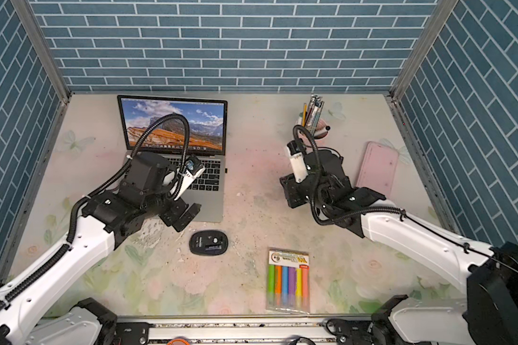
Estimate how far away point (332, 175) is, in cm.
65.5
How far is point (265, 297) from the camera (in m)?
0.813
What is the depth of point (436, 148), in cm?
107.3
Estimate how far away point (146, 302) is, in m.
0.807
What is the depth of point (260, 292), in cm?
82.4
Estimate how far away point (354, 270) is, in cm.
85.6
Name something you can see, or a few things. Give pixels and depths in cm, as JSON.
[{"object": "white fabric butterfly decoration", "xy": [71, 143], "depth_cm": 109.9}]
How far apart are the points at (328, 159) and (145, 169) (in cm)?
33.8
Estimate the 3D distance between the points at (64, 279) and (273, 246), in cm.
56.1
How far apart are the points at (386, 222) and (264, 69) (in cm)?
72.6
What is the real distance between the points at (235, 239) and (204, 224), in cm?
8.9
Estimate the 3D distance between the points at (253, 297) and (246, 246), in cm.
12.1
